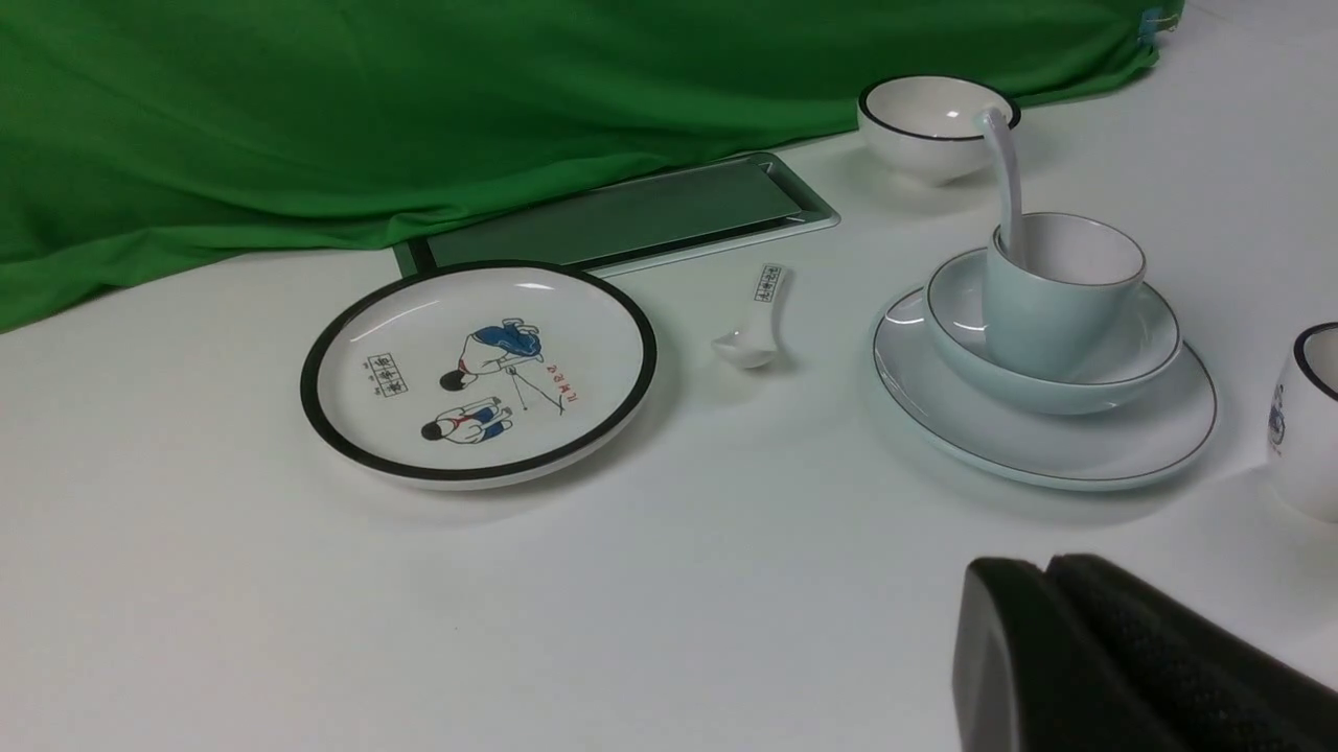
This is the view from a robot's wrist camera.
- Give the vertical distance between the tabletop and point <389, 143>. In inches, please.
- 2 in.
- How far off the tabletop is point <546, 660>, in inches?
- 0 in.
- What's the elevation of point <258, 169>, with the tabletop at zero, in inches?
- 2 in.
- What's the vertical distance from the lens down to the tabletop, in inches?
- 14 in.
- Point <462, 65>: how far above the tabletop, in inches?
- 4 in.
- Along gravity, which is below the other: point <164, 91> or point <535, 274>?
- Point <535, 274>.
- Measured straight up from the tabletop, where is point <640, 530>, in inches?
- 0 in.
